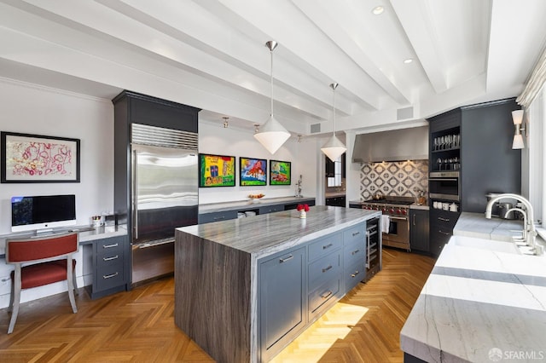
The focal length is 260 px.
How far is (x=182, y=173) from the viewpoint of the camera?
3734 mm

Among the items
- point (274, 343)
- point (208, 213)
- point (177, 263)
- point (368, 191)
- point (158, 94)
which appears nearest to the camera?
point (274, 343)

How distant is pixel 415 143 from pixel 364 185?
1.49 metres

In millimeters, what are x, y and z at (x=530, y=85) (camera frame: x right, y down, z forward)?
(2624, -979, 2619)

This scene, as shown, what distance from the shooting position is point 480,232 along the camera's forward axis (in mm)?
2340

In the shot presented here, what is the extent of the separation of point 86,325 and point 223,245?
1.82 meters

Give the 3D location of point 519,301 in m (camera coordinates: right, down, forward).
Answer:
(0.97, 0.47, 1.00)

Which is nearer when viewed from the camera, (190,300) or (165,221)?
(190,300)

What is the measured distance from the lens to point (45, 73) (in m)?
2.67

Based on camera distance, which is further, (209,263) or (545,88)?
(545,88)

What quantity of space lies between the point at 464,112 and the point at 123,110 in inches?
187

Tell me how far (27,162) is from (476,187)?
5813mm

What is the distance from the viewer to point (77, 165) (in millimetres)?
3266

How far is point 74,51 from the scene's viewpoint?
2709 millimetres

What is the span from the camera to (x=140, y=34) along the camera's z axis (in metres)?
2.43

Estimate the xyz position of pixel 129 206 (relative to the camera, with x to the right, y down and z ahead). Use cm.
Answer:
(-181, 32, 322)

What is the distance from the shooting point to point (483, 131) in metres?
3.64

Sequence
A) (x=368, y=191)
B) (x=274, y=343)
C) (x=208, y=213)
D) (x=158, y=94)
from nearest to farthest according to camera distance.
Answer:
1. (x=274, y=343)
2. (x=158, y=94)
3. (x=208, y=213)
4. (x=368, y=191)

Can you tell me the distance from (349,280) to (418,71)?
3064mm

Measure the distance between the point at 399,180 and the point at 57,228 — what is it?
5.75 metres

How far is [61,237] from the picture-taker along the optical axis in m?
2.57

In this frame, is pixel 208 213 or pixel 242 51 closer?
pixel 242 51

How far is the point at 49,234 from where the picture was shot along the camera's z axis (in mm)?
2615
